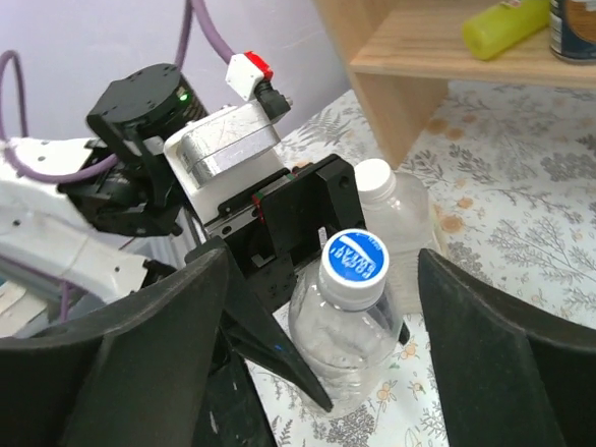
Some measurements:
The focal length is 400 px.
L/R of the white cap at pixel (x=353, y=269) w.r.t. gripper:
right
